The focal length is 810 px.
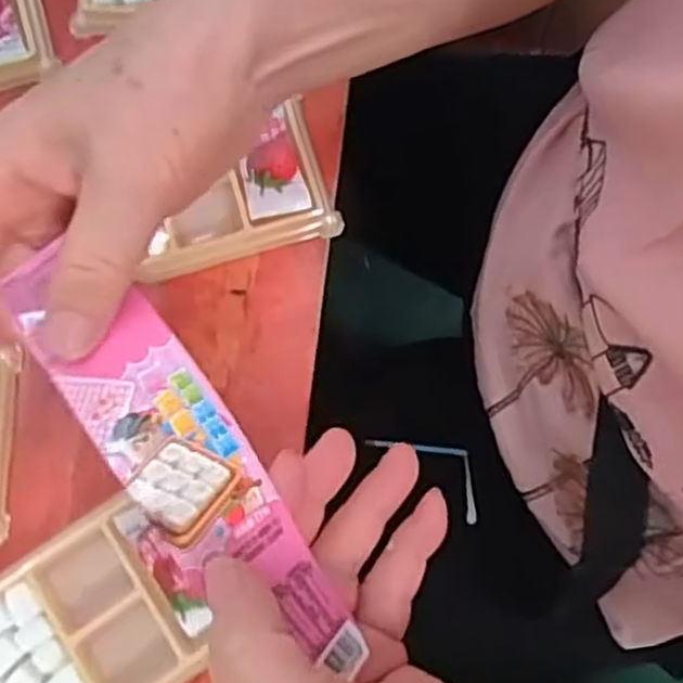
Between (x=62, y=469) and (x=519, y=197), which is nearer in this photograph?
(x=62, y=469)

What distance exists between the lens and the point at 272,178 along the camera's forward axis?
0.361 m

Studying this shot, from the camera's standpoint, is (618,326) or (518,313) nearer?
(618,326)

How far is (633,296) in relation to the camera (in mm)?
299

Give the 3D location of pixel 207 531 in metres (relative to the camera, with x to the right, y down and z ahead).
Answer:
(-0.039, 0.054, 0.239)

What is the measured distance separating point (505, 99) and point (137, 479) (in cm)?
42.5

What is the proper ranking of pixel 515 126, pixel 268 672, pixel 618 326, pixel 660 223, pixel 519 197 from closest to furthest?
pixel 268 672
pixel 660 223
pixel 618 326
pixel 519 197
pixel 515 126

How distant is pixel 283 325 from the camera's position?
1.193ft

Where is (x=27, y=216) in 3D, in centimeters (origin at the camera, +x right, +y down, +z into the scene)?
(-9.9, -4.0, 25.3)

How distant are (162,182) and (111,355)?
0.057 meters

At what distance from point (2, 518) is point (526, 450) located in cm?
23.7

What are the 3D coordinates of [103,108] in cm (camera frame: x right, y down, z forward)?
(-7.0, -6.9, 23.4)

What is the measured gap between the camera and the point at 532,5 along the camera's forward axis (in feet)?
1.110

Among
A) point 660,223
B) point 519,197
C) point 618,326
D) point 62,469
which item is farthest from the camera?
point 519,197

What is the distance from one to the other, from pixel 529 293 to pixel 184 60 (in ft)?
0.656

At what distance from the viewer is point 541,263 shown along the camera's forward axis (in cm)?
36.8

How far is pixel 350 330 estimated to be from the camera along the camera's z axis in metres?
0.573

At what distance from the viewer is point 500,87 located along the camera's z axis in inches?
21.89

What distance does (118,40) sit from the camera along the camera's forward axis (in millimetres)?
236

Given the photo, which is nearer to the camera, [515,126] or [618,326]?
[618,326]

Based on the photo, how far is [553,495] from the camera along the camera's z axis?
15.31 inches

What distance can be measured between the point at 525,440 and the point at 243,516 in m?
0.188

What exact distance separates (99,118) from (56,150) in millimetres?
18
